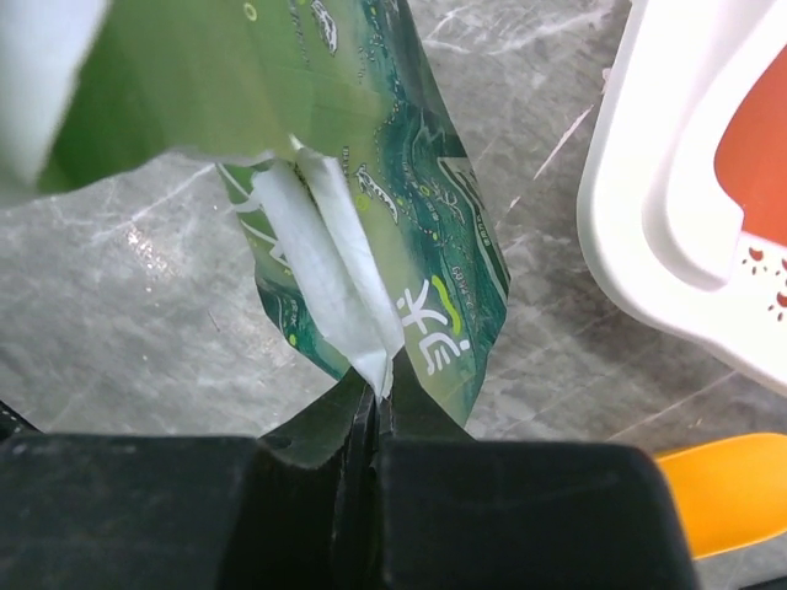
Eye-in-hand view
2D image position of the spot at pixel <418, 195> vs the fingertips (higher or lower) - Higher.
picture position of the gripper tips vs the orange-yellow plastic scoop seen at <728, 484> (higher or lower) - Higher.
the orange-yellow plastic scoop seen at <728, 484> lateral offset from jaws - Right by 19.5 centimeters.
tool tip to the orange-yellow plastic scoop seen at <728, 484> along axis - 1.2 centimeters.
